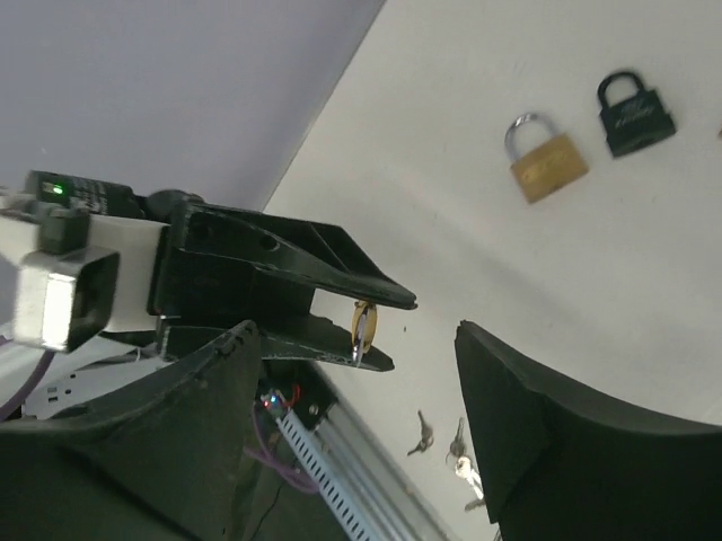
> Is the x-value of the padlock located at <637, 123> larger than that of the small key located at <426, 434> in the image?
yes
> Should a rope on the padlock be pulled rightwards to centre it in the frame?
no
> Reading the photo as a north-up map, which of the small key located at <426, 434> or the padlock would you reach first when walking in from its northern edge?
the padlock
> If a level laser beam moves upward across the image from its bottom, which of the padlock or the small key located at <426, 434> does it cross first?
the small key
